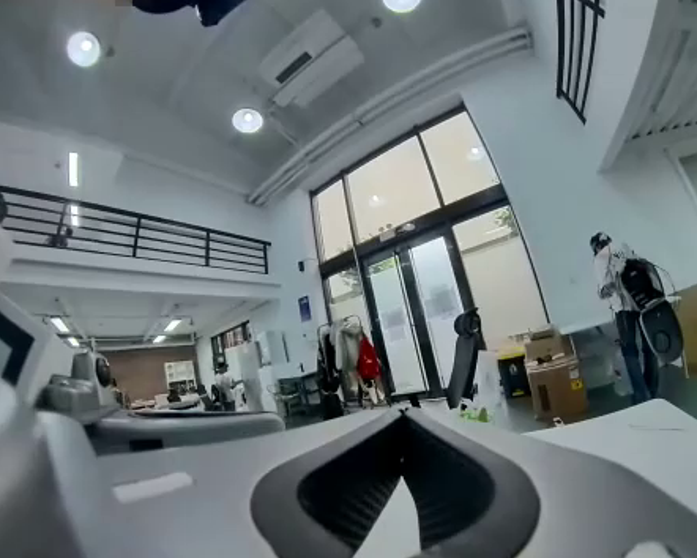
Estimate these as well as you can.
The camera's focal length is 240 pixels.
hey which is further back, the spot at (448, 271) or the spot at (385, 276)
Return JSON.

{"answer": "spot at (385, 276)"}

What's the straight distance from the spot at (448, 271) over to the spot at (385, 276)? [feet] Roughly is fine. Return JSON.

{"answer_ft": 3}

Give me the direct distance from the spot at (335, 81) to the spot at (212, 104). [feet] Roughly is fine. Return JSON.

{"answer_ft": 8}

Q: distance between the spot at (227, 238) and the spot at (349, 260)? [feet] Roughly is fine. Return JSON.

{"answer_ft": 8}

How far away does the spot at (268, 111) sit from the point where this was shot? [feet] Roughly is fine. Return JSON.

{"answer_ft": 12}

